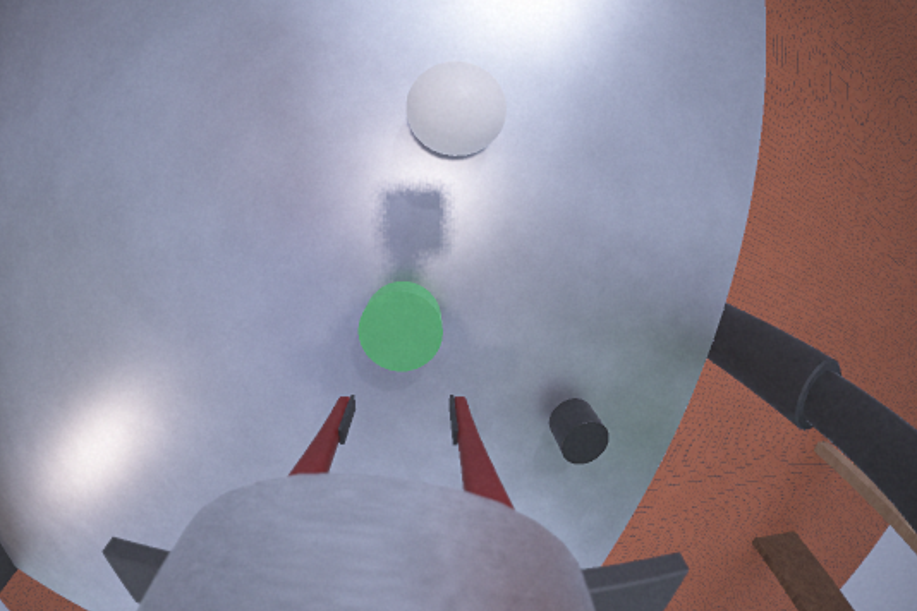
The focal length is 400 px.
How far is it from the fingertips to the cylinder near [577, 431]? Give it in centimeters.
Around 18.2 centimeters to the cylinder near [577, 431].
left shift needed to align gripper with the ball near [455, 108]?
no
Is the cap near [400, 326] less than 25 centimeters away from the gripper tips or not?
yes
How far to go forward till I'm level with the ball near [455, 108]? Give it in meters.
Estimated 0.083 meters.
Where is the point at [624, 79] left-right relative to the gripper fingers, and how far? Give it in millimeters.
Approximately 150 millimeters to the right.
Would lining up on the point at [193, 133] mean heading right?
no
